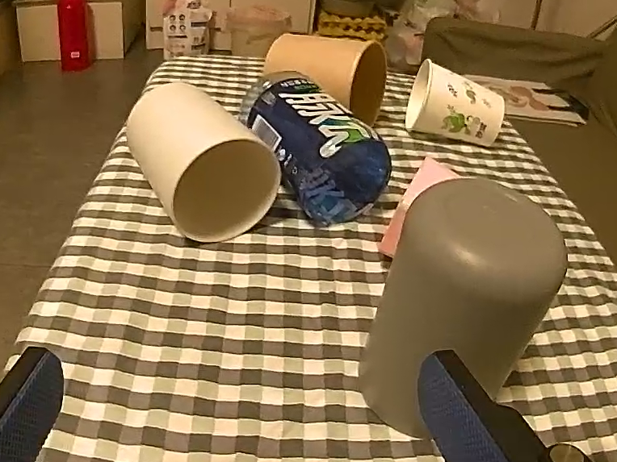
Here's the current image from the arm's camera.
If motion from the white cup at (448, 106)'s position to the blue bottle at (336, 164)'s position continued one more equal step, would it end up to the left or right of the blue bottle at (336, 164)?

left

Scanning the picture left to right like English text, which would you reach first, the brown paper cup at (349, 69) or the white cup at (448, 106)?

the brown paper cup

